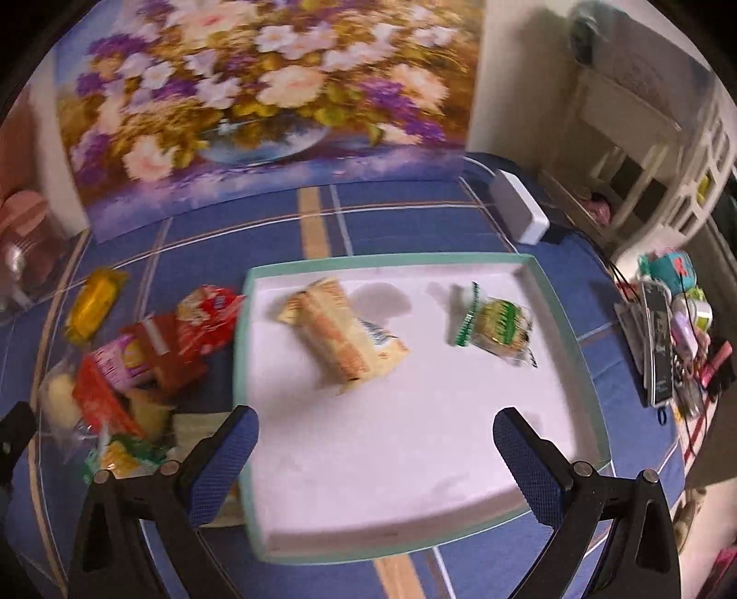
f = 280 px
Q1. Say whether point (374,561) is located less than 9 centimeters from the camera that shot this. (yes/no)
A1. no

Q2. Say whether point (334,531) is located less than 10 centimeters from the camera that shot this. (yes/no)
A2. no

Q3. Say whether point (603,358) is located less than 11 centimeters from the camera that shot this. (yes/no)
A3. no

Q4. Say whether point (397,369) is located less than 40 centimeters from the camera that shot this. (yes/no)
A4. yes

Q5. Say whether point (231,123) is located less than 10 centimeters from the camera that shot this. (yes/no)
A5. no

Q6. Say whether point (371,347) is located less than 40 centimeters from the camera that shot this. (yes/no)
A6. yes

